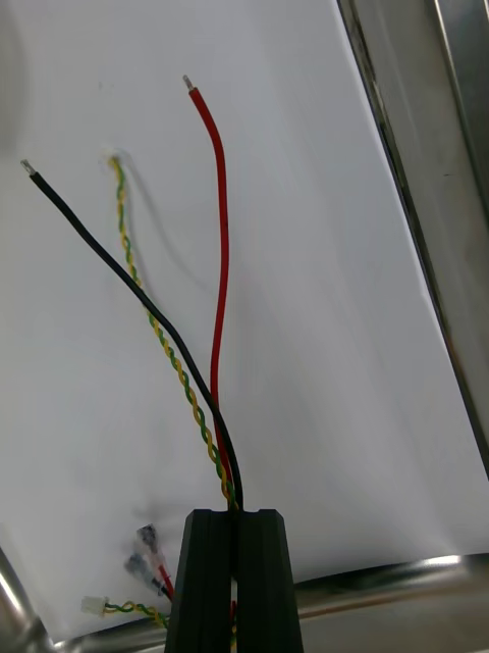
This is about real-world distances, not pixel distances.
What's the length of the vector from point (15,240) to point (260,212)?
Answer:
distance from point (15,240) to point (260,212) is roughly 3.6 inches
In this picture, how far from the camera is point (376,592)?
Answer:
Point (376,592) sits 6.5 inches from the camera.
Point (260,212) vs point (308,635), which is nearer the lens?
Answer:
Of point (260,212) and point (308,635), the one in front from the camera's view is point (260,212).
